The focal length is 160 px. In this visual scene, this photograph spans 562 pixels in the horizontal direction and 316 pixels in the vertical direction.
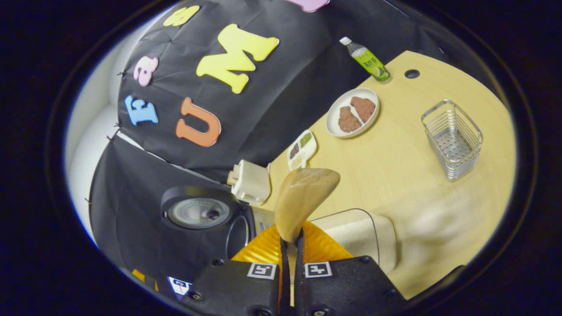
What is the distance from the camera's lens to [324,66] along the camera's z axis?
0.51 metres

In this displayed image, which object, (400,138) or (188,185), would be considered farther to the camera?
(188,185)

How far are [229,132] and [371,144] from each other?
27.41 inches

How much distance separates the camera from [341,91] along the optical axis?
58.4 cm

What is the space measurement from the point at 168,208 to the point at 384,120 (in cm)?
63.8

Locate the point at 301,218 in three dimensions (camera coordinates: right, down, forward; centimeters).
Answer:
(1.4, 4.6, 9.5)

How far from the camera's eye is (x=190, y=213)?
35.8 cm

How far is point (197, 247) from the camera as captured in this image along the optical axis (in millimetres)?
950

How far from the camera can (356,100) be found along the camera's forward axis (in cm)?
43.2

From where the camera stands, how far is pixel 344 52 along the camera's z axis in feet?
1.45

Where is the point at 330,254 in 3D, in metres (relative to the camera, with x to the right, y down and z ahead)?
(0.032, 0.073, 0.077)

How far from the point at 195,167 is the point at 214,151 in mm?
257

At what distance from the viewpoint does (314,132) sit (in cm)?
60.7

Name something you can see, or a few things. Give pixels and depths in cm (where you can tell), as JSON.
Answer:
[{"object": "green bottle", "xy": [367, 59], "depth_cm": 28.9}, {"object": "wooden spoon", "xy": [305, 195], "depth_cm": 8.7}, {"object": "divided dish", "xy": [302, 149], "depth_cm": 60.4}, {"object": "white box", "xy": [250, 182], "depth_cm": 61.3}, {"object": "rice cooker", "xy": [204, 215], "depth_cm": 38.0}, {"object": "wire chopstick holder", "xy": [452, 139]}]

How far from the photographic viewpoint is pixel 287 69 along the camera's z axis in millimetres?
541

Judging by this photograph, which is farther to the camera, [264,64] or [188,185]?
[188,185]

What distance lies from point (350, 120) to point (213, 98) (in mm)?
645
